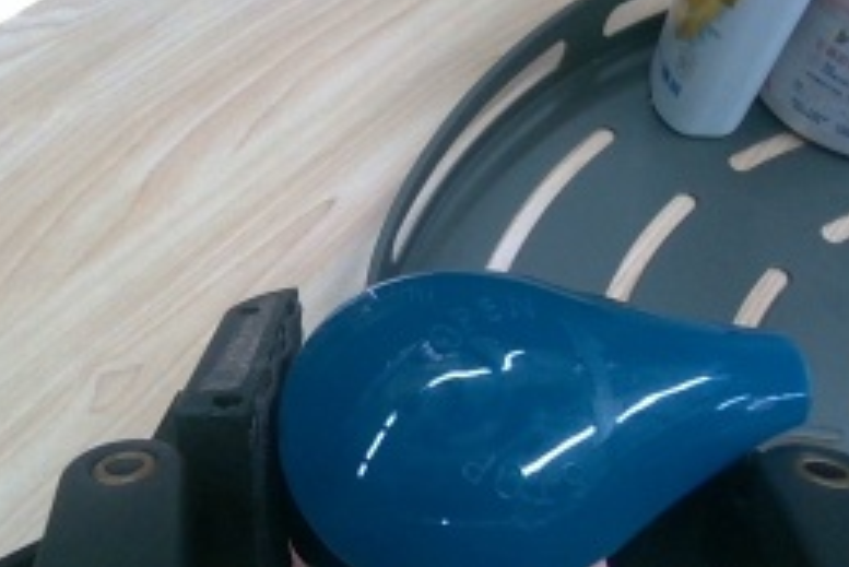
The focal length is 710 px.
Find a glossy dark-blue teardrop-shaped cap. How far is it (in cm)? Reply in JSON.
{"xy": [509, 414], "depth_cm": 7.5}
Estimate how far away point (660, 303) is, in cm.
23.6
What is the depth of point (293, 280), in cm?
25.1
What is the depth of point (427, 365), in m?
0.078
